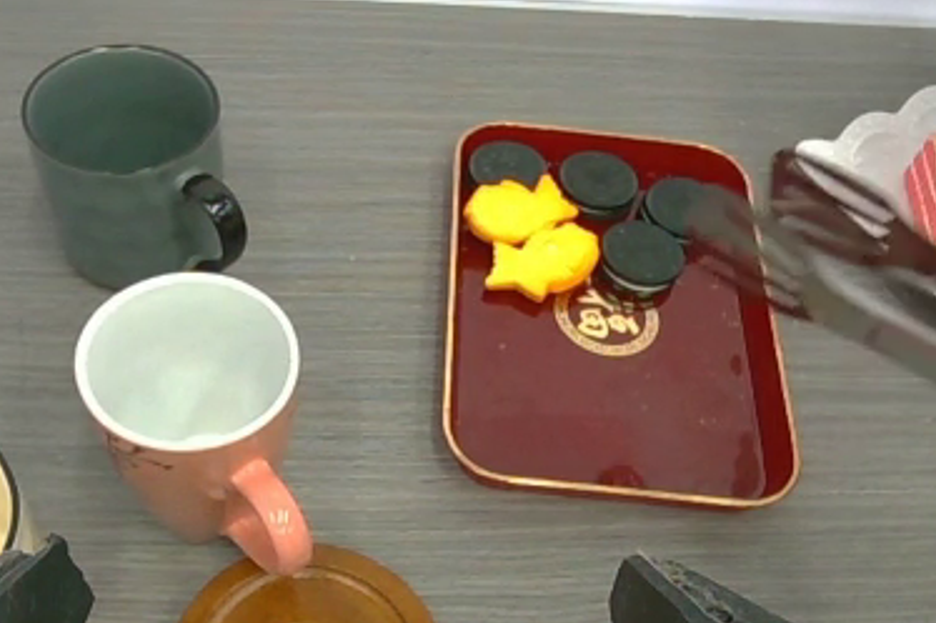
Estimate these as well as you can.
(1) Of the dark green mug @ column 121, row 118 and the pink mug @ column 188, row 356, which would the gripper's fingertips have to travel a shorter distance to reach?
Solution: pink mug
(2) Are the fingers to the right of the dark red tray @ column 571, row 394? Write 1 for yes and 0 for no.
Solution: 0
